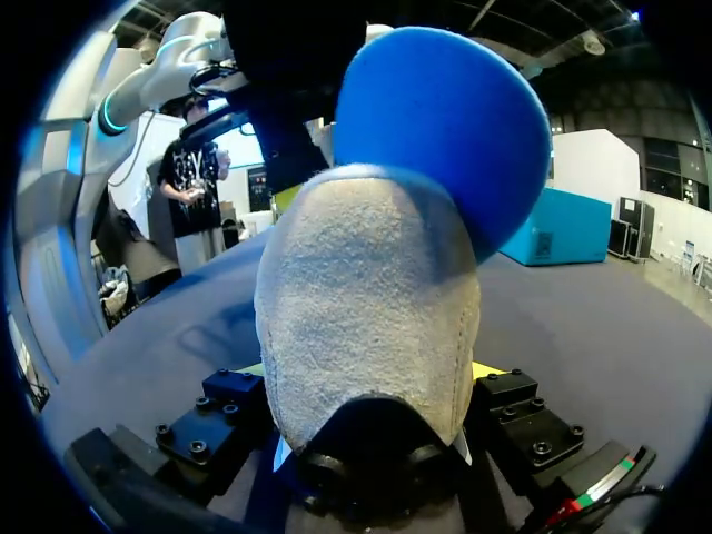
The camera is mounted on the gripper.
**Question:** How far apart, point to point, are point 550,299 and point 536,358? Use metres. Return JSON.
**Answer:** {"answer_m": 0.129}

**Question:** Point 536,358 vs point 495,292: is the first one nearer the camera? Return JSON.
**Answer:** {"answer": true}

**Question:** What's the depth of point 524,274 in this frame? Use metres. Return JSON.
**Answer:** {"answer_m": 0.311}

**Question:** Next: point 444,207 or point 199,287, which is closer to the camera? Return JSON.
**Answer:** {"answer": "point 444,207"}

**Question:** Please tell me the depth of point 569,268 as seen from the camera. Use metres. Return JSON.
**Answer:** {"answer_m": 0.320}

